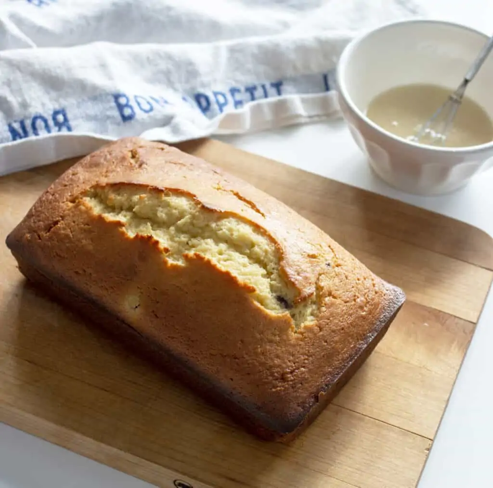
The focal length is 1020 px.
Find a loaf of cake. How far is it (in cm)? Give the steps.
Position in the image: (207, 280)
Edges: (45, 194), (361, 363)
Size in pixels = sqrt((361 - 45)^2 + (363 - 194)^2) = 358 px
Physical size: about 19.5 cm
Depth = focal length * physical size / size in pixels = 1020 * 19.5 / 358 = 55.6 cm
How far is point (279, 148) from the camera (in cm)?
70.4
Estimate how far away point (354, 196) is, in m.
0.663
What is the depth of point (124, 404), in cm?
56.4
